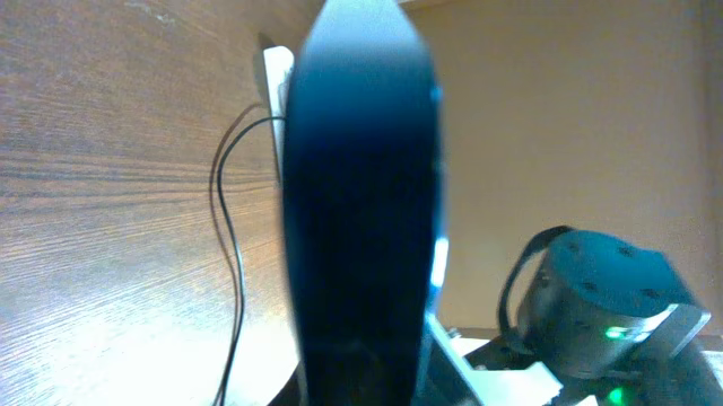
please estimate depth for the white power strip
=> about 52.5 cm
